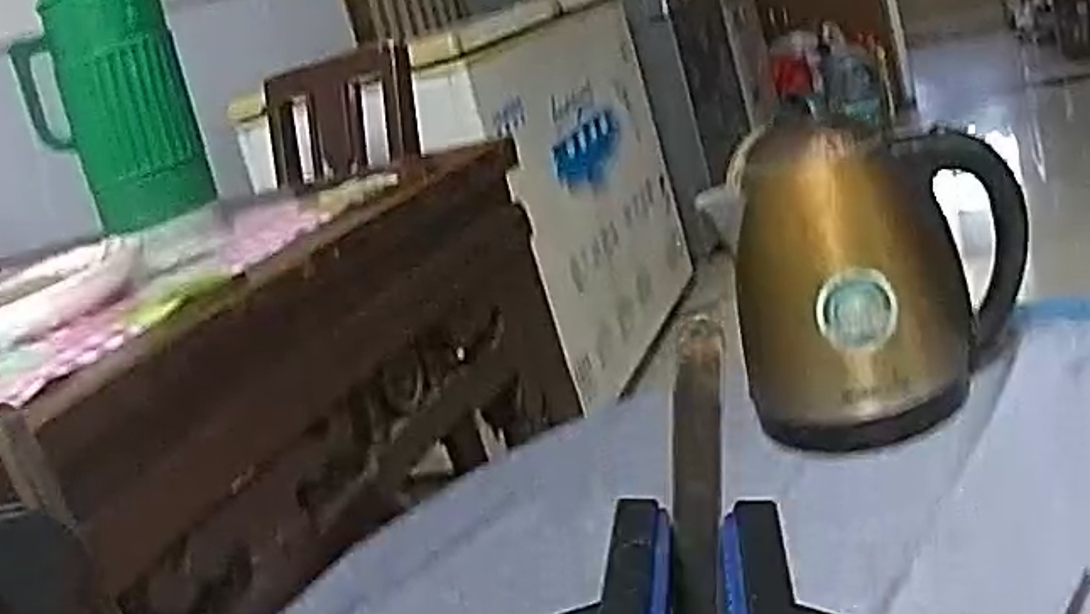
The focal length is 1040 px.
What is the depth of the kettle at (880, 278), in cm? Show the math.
True size ≈ 20.5 cm
Opposite edges: (870, 445), (889, 133)
Size in pixels = √((889 - 870)² + (445 - 133)²) = 313 px
Depth = focal length × true size / size in pixels = 1040 × 20.5 / 313 = 68.1 cm
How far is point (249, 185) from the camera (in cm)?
205.8
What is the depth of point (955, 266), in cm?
69.0
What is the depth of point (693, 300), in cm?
291.0
